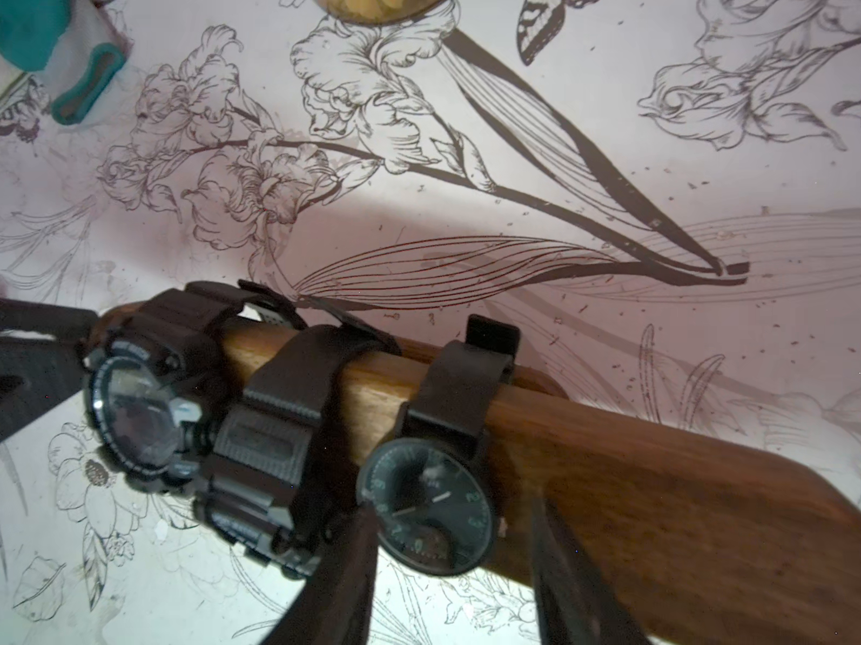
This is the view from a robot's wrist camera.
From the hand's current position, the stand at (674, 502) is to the right.
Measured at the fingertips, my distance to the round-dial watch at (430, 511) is 0.7 cm.
